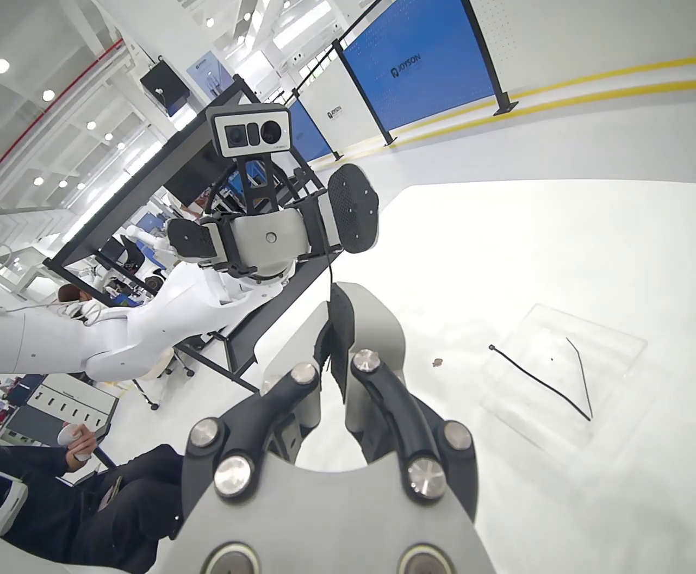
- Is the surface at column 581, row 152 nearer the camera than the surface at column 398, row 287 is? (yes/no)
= No
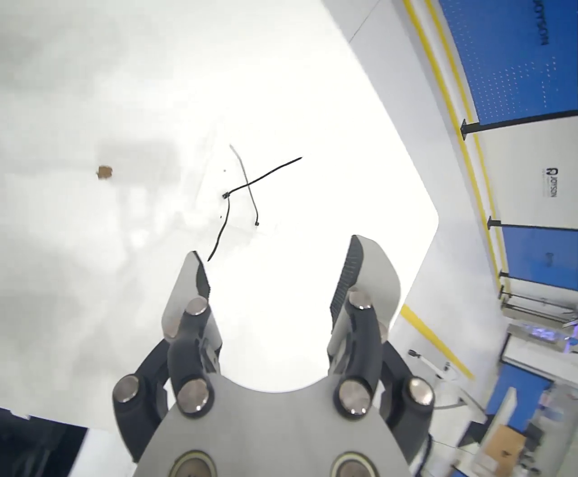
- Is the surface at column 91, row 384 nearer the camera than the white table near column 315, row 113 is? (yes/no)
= Yes
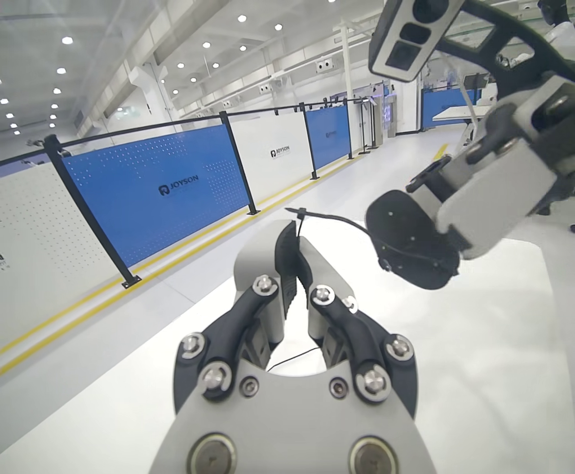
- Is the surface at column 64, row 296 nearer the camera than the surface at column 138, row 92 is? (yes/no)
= Yes
